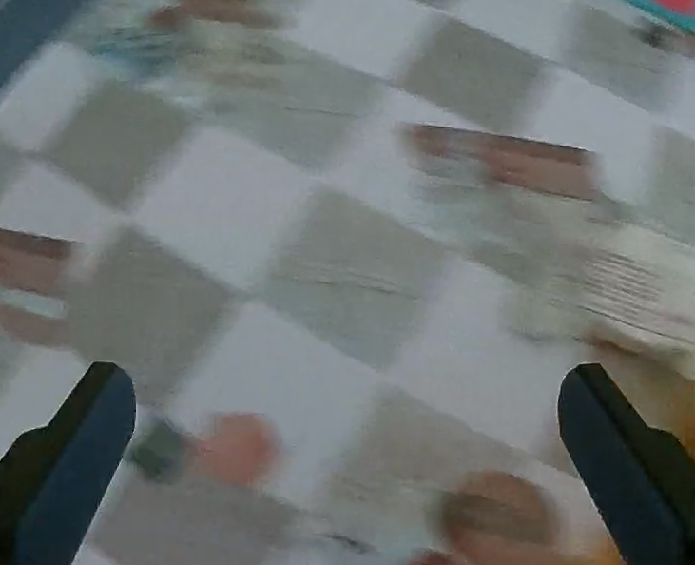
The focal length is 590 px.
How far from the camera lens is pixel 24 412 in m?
0.220

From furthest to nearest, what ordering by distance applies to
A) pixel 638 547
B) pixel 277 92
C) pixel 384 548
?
1. pixel 277 92
2. pixel 384 548
3. pixel 638 547

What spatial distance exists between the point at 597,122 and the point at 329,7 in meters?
0.156

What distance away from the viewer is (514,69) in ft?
0.915

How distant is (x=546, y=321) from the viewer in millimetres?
236

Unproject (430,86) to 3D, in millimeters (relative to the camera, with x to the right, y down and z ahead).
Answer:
(41, -96, 275)

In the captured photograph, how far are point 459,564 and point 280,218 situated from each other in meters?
0.161

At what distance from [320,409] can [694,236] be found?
0.192 metres

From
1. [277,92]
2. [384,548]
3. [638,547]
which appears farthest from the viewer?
[277,92]

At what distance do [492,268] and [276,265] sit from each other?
0.300 feet

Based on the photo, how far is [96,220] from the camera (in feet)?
0.819

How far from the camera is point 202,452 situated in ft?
0.715

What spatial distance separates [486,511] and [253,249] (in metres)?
0.143

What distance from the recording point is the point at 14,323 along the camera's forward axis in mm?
232

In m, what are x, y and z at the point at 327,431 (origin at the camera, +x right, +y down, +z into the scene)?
(-0.008, 0.058, 0.222)

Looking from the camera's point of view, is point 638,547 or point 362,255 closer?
point 638,547

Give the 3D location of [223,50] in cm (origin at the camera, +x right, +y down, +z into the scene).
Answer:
(-6.4, -11.9, 28.1)

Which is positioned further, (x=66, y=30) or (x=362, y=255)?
(x=66, y=30)

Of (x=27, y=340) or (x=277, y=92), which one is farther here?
(x=277, y=92)

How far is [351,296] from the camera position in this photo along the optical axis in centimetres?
23.9

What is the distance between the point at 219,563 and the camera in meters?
0.203

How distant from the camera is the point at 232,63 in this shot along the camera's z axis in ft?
0.915

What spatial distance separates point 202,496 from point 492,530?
11.2 centimetres
